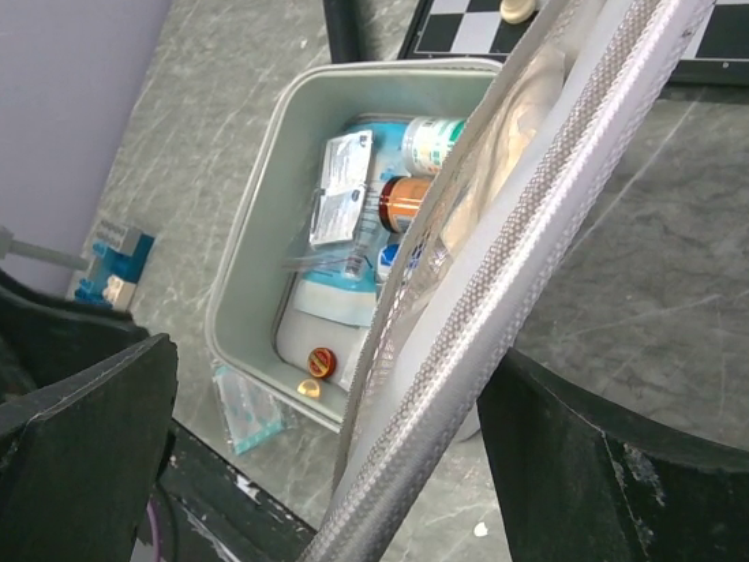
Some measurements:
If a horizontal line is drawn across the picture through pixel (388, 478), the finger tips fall above it.
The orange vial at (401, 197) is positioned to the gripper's right.
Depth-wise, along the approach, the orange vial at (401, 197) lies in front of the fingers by 21.9cm.
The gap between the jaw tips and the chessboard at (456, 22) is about 38.5cm.
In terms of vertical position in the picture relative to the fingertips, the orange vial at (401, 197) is further up.
